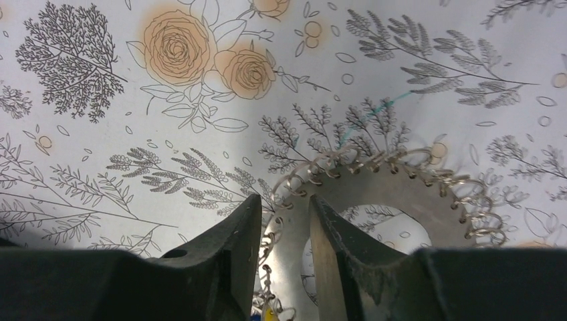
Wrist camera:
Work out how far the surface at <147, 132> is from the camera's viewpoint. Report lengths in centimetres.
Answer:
17.0 cm
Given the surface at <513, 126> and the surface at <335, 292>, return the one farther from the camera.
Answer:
the surface at <513, 126>
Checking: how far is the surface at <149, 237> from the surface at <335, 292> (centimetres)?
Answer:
15.9 cm
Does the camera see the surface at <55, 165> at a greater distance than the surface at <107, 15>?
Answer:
yes
